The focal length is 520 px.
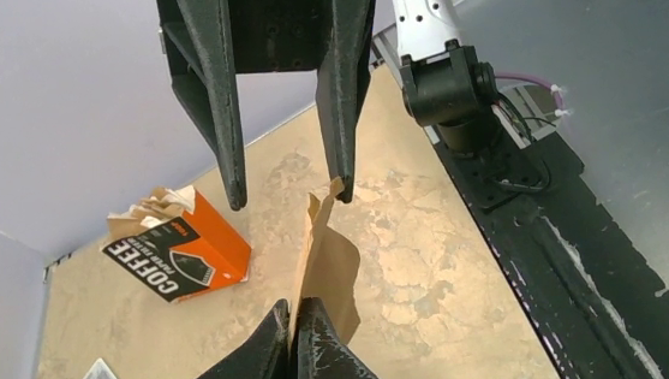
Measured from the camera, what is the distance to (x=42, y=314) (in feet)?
2.908

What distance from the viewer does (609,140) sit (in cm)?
54.1

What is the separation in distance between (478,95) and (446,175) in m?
0.134

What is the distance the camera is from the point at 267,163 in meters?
0.804

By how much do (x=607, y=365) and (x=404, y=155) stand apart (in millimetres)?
345

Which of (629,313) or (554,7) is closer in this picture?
(629,313)

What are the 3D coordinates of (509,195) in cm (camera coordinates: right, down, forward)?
(18.8, 0.7, 55.8)

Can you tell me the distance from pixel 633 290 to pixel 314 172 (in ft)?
1.406

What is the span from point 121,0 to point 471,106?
1.606ft

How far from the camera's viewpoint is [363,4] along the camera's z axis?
16.4 cm

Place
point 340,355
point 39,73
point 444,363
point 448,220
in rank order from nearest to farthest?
1. point 340,355
2. point 444,363
3. point 448,220
4. point 39,73

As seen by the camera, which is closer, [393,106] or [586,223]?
[586,223]

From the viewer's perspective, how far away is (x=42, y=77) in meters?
0.746

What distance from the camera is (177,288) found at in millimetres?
699

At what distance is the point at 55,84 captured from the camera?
757 mm

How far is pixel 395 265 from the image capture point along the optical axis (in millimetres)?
586

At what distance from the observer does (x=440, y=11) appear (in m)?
0.503

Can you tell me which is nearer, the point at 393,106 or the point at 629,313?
the point at 629,313

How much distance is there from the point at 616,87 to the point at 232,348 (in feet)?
1.759

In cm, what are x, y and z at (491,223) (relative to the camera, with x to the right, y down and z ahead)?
(16.9, 3.7, 55.6)

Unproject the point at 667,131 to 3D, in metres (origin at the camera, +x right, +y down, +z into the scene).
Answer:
(0.329, -0.056, 0.515)

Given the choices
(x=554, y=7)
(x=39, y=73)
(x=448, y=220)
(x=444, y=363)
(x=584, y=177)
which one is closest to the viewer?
(x=444, y=363)

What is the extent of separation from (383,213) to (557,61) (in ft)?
0.909
